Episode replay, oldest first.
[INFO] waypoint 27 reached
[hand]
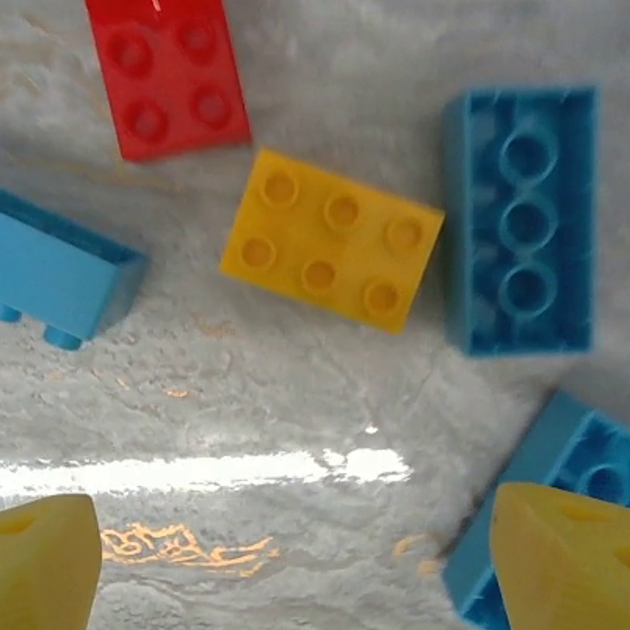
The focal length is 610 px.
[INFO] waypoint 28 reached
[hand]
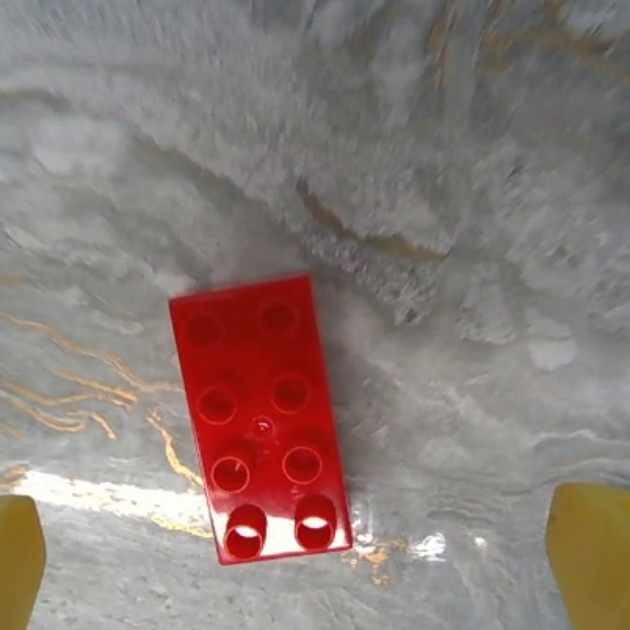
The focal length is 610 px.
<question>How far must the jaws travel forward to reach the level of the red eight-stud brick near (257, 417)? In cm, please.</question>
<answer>4.1 cm.</answer>
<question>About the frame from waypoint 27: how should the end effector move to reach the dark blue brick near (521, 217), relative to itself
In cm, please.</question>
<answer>Right by 5.7 cm, up by 2.3 cm and forward by 7.3 cm.</answer>
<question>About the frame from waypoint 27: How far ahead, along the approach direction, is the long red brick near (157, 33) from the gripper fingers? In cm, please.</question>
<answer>8.5 cm.</answer>
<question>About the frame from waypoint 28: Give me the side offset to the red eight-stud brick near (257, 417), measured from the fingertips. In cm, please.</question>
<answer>Left by 0.7 cm.</answer>
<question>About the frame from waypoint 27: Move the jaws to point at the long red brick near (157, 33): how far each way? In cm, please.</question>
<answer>Left by 3.1 cm and up by 6.4 cm.</answer>
